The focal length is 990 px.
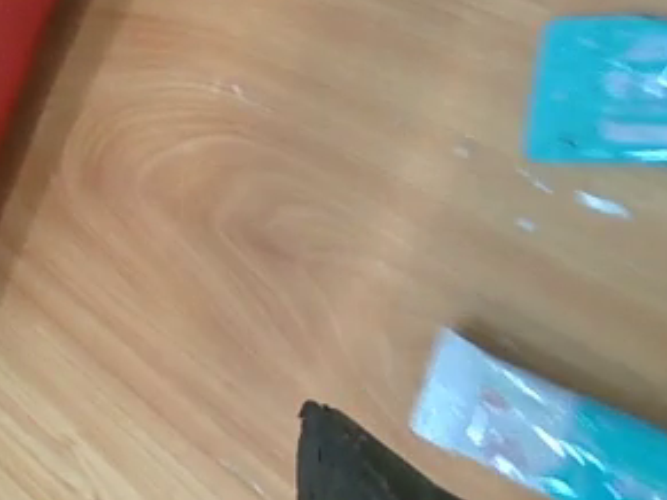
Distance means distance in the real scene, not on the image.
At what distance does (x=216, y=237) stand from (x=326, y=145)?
3.6 centimetres

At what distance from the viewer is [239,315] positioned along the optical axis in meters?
0.225

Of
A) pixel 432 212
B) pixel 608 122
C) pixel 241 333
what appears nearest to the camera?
pixel 608 122

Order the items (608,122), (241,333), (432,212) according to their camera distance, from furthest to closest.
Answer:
1. (241,333)
2. (432,212)
3. (608,122)

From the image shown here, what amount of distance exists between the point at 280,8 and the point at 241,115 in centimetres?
2.4

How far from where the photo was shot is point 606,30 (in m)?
0.176

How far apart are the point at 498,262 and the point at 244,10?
0.077 metres

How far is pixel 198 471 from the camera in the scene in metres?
0.238

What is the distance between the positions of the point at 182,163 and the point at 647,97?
3.99 inches

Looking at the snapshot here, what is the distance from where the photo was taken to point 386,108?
201 millimetres

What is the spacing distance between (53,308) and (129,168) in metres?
0.049

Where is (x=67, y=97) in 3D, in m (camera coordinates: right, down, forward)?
(-0.068, -0.039, 0.247)

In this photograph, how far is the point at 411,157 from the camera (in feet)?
0.654

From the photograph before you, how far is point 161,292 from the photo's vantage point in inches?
9.34

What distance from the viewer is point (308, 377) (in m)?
0.218

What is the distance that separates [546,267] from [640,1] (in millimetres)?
46

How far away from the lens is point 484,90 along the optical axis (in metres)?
0.190

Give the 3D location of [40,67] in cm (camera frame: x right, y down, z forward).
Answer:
(-7.7, -4.8, 25.2)

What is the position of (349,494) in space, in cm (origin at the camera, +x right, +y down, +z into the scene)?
(0.1, 2.7, 10.9)

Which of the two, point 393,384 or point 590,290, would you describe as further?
point 393,384

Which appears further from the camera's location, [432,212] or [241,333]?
[241,333]

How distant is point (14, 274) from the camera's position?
0.874 ft

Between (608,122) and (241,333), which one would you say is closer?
(608,122)
